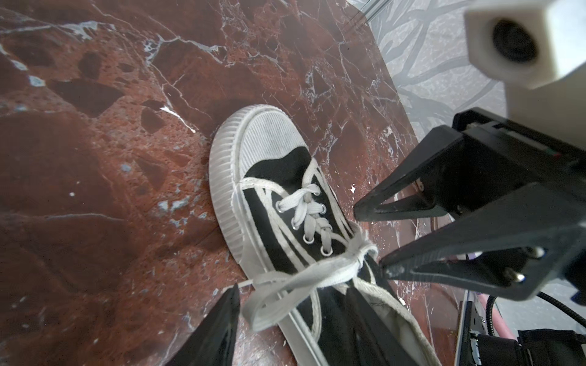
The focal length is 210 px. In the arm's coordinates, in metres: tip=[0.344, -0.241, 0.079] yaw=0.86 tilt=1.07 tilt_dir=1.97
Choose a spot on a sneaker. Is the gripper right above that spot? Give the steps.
Sneaker: pixel (304, 253)
Where the gripper would land: (276, 300)
Error right in the picture ≈ 0.031 m
Error up in the picture ≈ 0.024 m
Picture right, in the arm's axes = (cos(yaw), sin(yaw)) = (cos(0.86), sin(0.86)) = (0.652, 0.758)
Picture up, in the arm's axes = (-sin(yaw), cos(yaw)) = (-0.758, 0.652)
Move = error right * picture right + error up * picture up = 0.031 * (0.652, 0.758) + 0.024 * (-0.758, 0.652) = (0.002, 0.039) m
Goal = tip + move = (0.344, -0.241) + (0.002, 0.039) = (0.346, -0.202) m
Length of the move = sqrt(0.002^2 + 0.039^2) = 0.039 m
Lined up (within 0.02 m)? 0.039 >= 0.02, so no
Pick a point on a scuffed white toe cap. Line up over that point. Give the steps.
Scuffed white toe cap: pixel (269, 136)
Where the gripper would land: (276, 300)
Error right in the picture ≈ 0.003 m
Error up in the picture ≈ 0.103 m
Picture right, in the arm's axes = (cos(yaw), sin(yaw)) = (cos(0.86), sin(0.86)) = (0.652, 0.758)
Picture up, in the arm's axes = (-sin(yaw), cos(yaw)) = (-0.758, 0.652)
Move = error right * picture right + error up * picture up = 0.003 * (0.652, 0.758) + 0.103 * (-0.758, 0.652) = (-0.076, 0.069) m
Goal = tip + move = (0.344, -0.241) + (-0.076, 0.069) = (0.268, -0.172) m
Length of the move = sqrt((-0.076)^2 + 0.069^2) = 0.103 m
Already lined up (within 0.02 m)? 0.103 >= 0.02, so no
